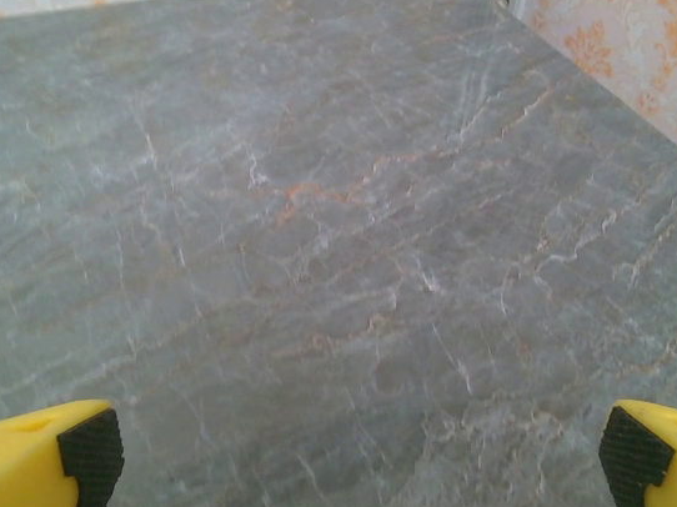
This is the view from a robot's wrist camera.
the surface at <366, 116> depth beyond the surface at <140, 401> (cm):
11
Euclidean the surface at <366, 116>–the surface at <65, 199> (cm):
16
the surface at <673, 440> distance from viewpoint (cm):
7
